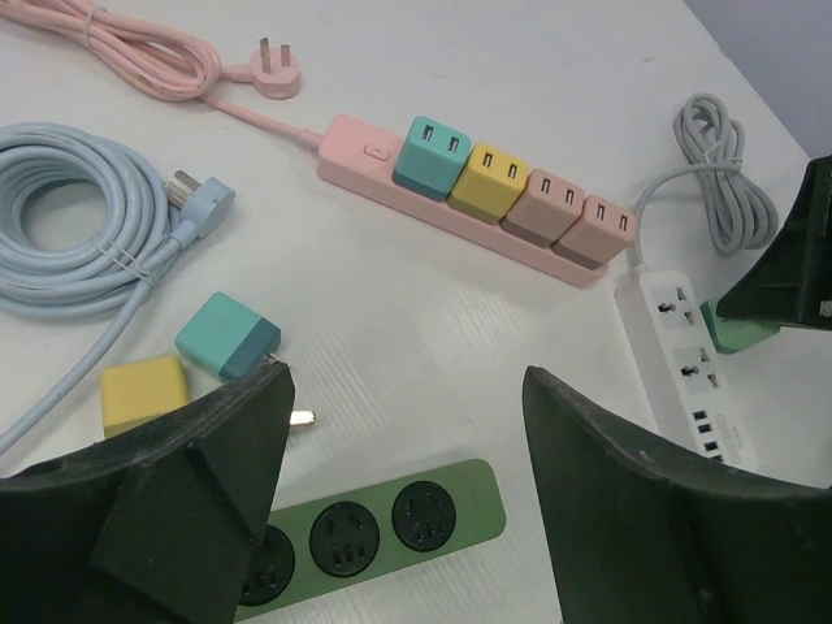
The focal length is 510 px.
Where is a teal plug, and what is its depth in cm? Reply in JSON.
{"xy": [434, 150], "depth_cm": 31.7}
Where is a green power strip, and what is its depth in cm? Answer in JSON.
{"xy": [469, 481], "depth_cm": 29.5}
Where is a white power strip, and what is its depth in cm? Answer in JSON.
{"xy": [685, 382], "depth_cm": 36.5}
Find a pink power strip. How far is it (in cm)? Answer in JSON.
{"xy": [356, 152], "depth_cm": 35.4}
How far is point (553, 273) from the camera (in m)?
0.393
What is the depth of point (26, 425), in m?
0.251
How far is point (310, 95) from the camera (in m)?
0.396
